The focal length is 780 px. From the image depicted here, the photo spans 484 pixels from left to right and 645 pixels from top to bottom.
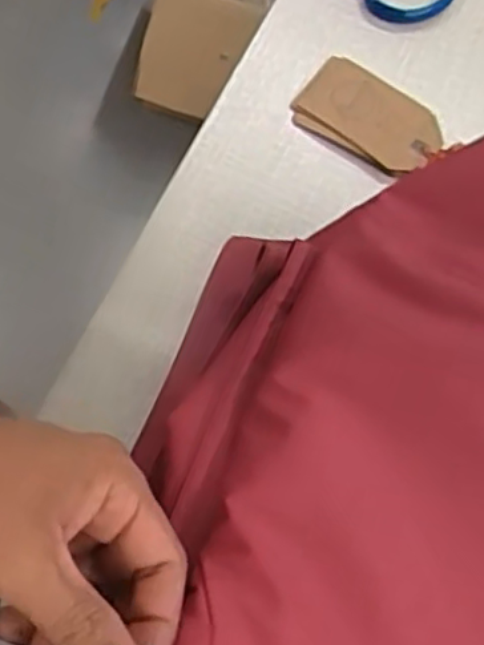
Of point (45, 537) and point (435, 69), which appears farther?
point (435, 69)

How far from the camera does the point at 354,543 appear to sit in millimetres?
312

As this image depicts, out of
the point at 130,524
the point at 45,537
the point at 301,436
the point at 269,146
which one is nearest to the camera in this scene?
the point at 45,537

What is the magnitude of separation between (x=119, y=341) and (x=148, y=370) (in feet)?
0.089

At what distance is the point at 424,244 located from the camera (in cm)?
37.9

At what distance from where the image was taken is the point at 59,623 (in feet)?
0.798

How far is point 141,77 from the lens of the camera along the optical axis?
1.239m

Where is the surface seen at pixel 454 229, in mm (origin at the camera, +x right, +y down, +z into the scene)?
(97, -42, 384)

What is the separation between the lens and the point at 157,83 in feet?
3.983

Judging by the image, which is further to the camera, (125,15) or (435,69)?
(125,15)

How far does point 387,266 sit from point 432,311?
3.0 cm

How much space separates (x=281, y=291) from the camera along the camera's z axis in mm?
379

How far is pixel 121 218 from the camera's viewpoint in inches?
63.68

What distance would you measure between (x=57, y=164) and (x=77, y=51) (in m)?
0.246

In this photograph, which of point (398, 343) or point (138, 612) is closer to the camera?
point (138, 612)

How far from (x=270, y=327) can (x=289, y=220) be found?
0.648 feet

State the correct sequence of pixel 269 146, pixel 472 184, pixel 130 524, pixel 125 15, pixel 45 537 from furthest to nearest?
pixel 125 15 > pixel 269 146 > pixel 472 184 > pixel 130 524 > pixel 45 537

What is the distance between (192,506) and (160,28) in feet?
3.333

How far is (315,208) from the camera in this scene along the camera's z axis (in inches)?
22.33

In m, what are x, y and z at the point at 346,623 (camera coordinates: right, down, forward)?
(0.039, 0.114, 0.298)

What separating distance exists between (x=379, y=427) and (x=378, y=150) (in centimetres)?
30.3

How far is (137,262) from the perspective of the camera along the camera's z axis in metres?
0.528

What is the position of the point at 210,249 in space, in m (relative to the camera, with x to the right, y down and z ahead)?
(-0.023, -0.049, 0.544)
